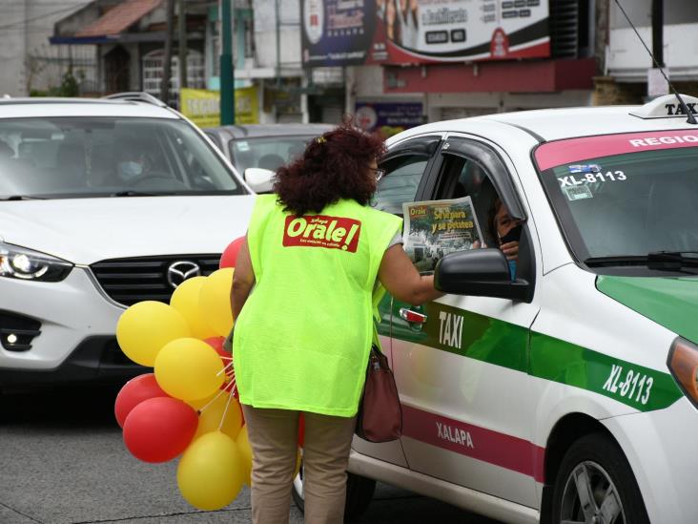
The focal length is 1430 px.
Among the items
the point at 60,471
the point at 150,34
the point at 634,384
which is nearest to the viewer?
the point at 634,384

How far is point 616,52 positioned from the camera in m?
26.6

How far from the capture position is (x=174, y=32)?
165 feet

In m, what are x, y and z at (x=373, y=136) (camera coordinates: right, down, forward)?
(0.08, -0.42, 4.83)

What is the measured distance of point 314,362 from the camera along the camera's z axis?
4.56 meters

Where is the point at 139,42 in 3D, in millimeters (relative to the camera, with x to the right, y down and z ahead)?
(-7740, -8110, 53000)

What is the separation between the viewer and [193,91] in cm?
3806

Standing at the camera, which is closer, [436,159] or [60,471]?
[436,159]

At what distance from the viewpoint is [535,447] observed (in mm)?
4469

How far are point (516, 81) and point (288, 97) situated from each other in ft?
47.1

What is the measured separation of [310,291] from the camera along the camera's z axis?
180 inches

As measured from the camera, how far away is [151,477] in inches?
277

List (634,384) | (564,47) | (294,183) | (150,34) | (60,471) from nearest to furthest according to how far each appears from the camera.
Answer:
1. (634,384)
2. (294,183)
3. (60,471)
4. (564,47)
5. (150,34)

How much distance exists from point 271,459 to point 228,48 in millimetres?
20166

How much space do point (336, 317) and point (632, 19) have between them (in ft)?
76.2

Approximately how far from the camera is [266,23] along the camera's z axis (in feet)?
135

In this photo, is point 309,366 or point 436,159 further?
point 436,159

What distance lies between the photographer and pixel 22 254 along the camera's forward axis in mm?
7883

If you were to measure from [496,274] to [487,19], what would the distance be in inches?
999

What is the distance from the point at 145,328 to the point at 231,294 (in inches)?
32.2

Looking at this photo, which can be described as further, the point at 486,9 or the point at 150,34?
the point at 150,34

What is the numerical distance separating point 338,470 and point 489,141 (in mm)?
1348

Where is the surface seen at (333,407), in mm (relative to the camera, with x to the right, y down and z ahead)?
(-50, 463, 4578)
